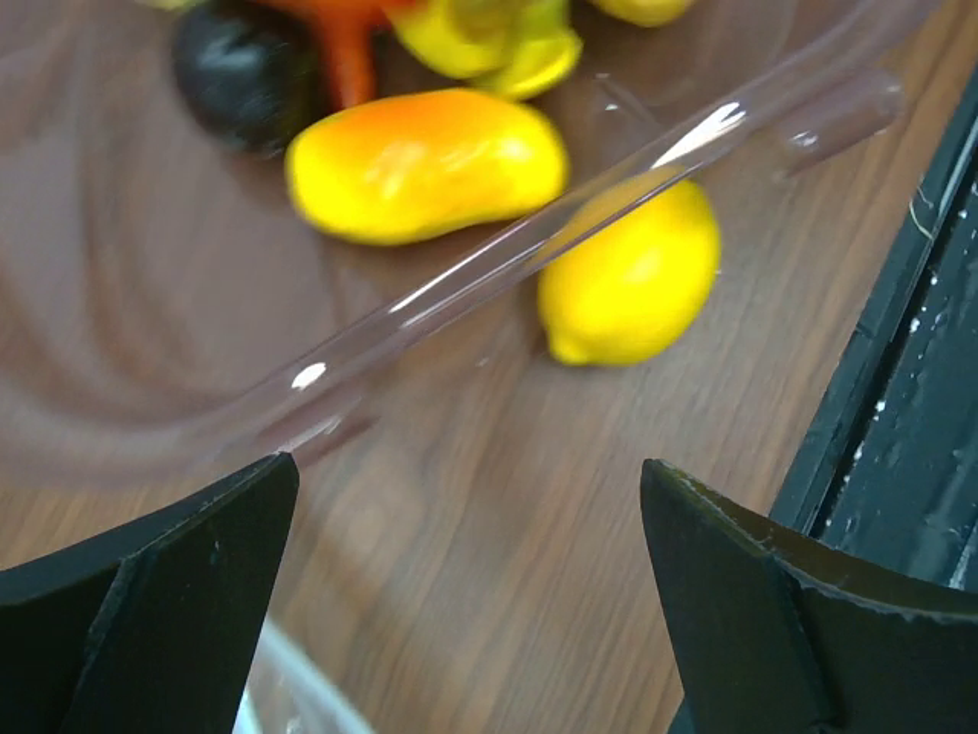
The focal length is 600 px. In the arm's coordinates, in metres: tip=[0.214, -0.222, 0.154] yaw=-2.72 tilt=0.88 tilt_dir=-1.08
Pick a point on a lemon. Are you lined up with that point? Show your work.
Lemon: pixel (619, 297)
Going straight down, the gripper lands at: (503, 433)
Gap right in the image ≈ 0.049 m
Gap up in the image ≈ 0.056 m
Image right, in the arm's axes = (cos(yaw), sin(yaw)) = (cos(-2.72), sin(-2.72)) = (-0.912, -0.409)
Image up, in the arm's axes = (-sin(yaw), cos(yaw)) = (0.409, -0.912)
Move = gap right × image right + gap up × image up = 0.049 × (-0.912, -0.409) + 0.056 × (0.409, -0.912) = (-0.022, -0.071) m
Goal = tip + move = (0.214, -0.222) + (-0.022, -0.071) = (0.192, -0.293) m
Length of the move = √((-0.022)² + (-0.071)²) = 0.074 m
Lined up (within 0.02 m)? 0.074 ≥ 0.02, so no
